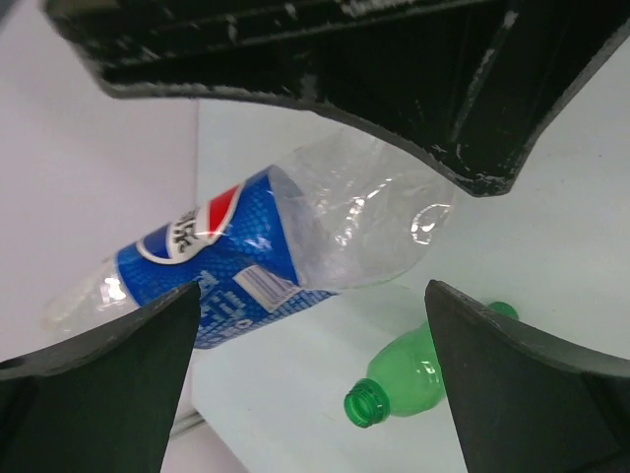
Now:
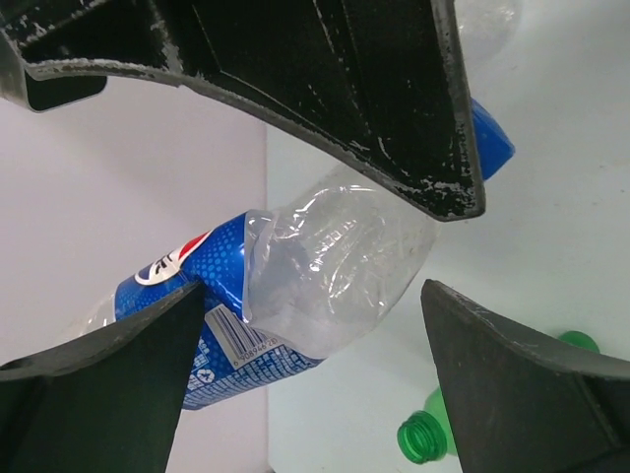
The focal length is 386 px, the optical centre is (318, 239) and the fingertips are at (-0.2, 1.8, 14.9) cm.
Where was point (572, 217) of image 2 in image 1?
[516, 200]
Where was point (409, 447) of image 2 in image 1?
[354, 413]
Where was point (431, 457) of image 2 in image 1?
[376, 421]
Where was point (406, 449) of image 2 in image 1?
[351, 414]
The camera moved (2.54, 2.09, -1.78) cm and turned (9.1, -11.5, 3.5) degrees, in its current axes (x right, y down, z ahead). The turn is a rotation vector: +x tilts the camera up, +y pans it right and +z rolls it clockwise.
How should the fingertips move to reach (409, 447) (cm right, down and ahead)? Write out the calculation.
Match in image 1: (354, 413)
Lens distortion: small
With the camera's turn undone = (354, 413) rotated by (-9.1, 11.5, -3.5) degrees = (457, 498)
Disparity in y = 498 - 447 = 51 px
Pixels from centre = 498 - 239 = 259 px
Depth = (focal length × move down - pixels from centre × move ahead) / disparity = (386 × 2.09 - 259 × (-1.78)) / 51 = (806.74 - (-461.02)) / 51 = 1267.76 / 51 = 24.9 cm
Right of the camera ≈ 5.9 cm
Down from the camera ≈ 13.6 cm
Offset = (right, down, depth) - fingertips = (5.9, 13.6, 24.9) - (-0.2, 1.8, 14.9) = (6.1, 11.8, 10.0) cm
Would the fingertips close on that exact spot? no
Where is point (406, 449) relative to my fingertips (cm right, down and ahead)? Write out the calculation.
Match in image 1: (351, 414)
Lens distortion: small
With the camera's turn undone = (351, 414) rotated by (-9.1, 11.5, -3.5) degrees = (453, 499)
Disparity in y = 499 - 449 = 50 px
Pixels from centre = 499 - 239 = 260 px
Depth = (focal length × move down - pixels from centre × move ahead) / disparity = (386 × 2.09 - 260 × (-1.78)) / 50 = (806.74 - (-462.8)) / 50 = 1269.54 / 50 = 25.4 cm
Right of the camera ≈ 5.8 cm
Down from the camera ≈ 14.0 cm
Offset = (right, down, depth) - fingertips = (5.8, 14.0, 25.4) - (-0.2, 1.8, 14.9) = (6.0, 12.2, 10.5) cm
Would the fingertips close on that exact spot? no
